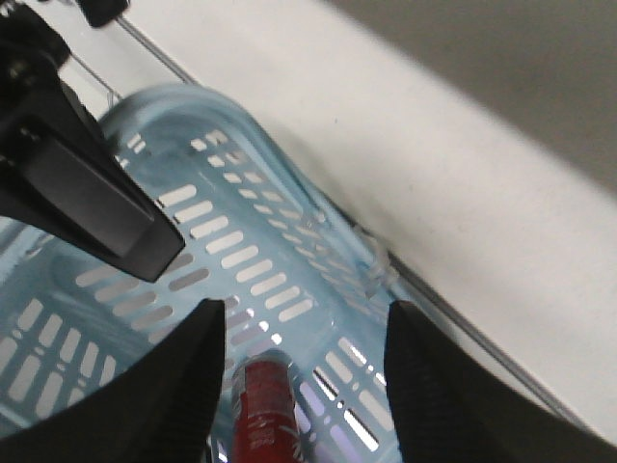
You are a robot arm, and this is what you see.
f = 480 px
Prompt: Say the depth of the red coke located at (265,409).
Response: Looks like 334 mm.

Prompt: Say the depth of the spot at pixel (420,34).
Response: Looks like 442 mm.

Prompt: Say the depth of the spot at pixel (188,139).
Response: Looks like 256 mm.

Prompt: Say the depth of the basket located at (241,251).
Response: Looks like 398 mm.

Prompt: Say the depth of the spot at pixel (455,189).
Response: Looks like 363 mm.

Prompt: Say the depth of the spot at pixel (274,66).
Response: Looks like 432 mm.

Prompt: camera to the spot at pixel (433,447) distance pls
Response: I'd estimate 84 mm.

